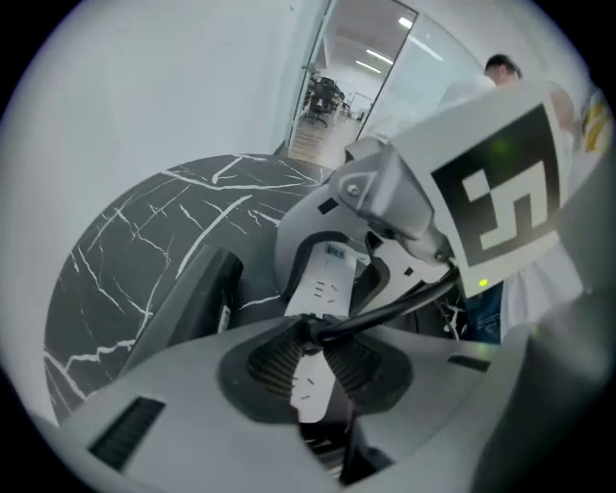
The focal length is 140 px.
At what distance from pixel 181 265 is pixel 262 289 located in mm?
96

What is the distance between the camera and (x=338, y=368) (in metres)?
0.065

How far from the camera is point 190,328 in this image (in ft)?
0.217

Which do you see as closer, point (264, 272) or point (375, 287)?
point (375, 287)

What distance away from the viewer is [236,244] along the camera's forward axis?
6.41 inches

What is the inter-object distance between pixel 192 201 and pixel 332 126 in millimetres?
4101

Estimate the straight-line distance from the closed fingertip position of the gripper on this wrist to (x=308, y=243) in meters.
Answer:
0.058

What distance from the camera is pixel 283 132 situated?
1.475 m

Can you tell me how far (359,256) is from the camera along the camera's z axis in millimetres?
212

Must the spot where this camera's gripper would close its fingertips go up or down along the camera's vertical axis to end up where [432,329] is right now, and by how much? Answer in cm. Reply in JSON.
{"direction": "down", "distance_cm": 8.3}

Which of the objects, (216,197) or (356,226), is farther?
(216,197)

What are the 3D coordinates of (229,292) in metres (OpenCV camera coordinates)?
(-0.062, 0.035, 0.102)

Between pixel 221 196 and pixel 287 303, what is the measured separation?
180mm

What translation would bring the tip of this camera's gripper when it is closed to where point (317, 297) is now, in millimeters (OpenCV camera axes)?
(-1, -11, 11)

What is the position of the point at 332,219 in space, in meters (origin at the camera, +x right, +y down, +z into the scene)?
(0.017, -0.021, 0.103)

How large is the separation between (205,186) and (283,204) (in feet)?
0.440

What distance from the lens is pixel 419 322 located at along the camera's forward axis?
17.8 centimetres

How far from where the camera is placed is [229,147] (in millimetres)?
593

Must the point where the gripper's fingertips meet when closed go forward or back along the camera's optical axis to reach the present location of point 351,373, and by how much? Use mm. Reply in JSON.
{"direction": "back", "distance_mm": 55}

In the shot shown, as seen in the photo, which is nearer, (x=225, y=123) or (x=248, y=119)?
(x=225, y=123)

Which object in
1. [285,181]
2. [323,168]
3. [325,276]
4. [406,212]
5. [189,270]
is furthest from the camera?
[323,168]

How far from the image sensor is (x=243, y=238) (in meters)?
0.169

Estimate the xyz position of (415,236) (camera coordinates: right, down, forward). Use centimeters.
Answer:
(5.7, -0.6, 6.8)

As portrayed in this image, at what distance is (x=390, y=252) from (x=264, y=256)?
0.431ft

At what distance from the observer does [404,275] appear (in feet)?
0.366

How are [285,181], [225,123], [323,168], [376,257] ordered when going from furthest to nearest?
[225,123], [323,168], [285,181], [376,257]

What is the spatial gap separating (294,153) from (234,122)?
1.395 meters
